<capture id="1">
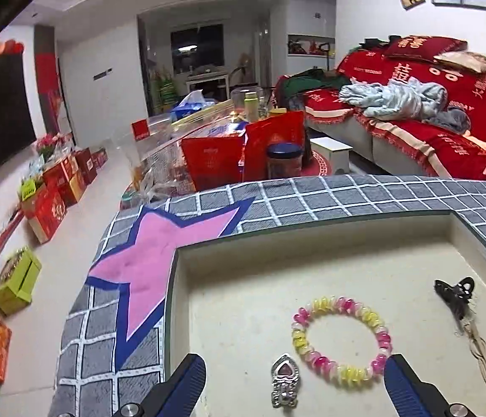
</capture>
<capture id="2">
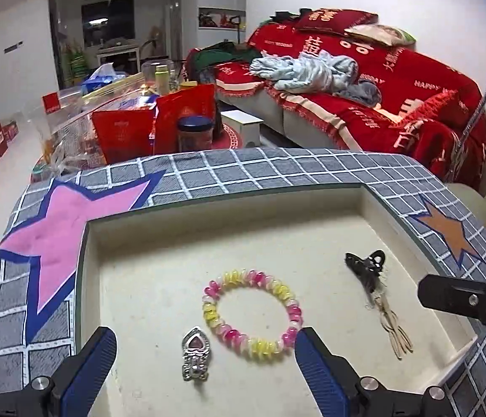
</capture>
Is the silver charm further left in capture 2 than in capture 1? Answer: Yes
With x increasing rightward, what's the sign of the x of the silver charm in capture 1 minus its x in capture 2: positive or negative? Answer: Positive
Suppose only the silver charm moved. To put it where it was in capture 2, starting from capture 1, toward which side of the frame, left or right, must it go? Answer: Left
